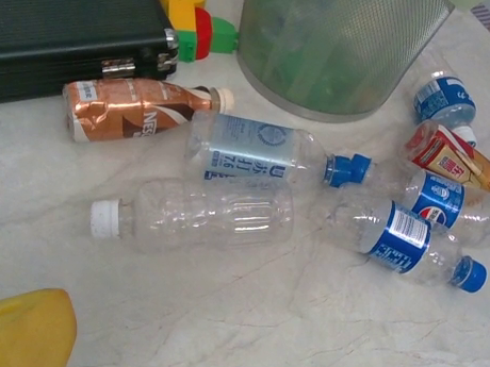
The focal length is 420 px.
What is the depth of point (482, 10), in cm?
83.8
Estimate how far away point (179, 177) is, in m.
0.409
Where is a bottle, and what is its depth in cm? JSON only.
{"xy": [173, 212], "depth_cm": 32.7}
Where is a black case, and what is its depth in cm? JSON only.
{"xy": [47, 12], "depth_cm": 40.7}
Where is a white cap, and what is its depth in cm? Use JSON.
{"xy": [104, 211], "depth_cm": 32.1}
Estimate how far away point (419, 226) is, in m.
0.373
